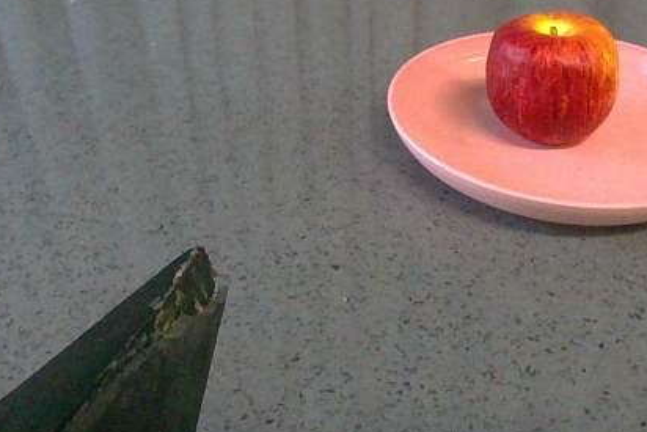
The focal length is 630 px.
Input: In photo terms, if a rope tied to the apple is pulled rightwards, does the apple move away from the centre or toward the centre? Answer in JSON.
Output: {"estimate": "away from the centre"}
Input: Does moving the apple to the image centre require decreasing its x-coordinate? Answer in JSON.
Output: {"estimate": "yes"}
